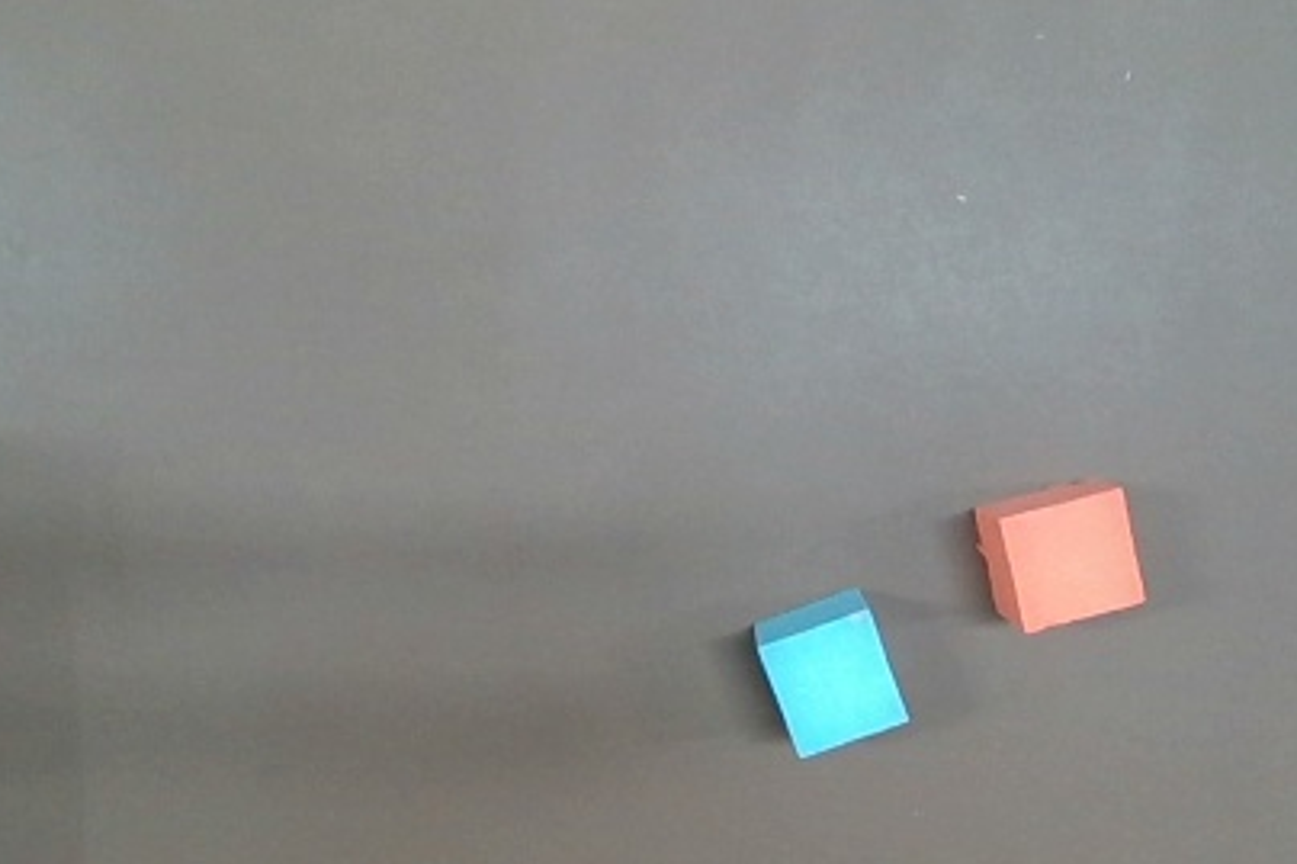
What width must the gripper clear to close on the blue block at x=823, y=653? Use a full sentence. The blue block at x=823, y=653 measures 5.7 centimetres across.
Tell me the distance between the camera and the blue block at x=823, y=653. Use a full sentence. The camera is separated from the blue block at x=823, y=653 by 61.1 centimetres.
